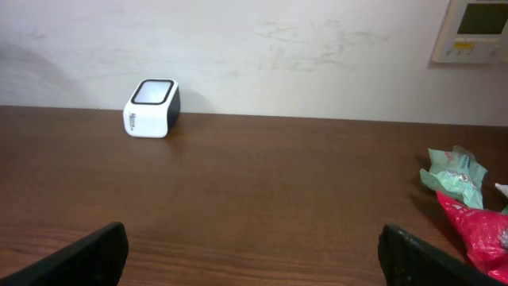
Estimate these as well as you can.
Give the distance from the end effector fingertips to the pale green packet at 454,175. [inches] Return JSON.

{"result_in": 15.0}

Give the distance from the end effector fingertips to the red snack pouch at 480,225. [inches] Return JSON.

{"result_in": 12.5}

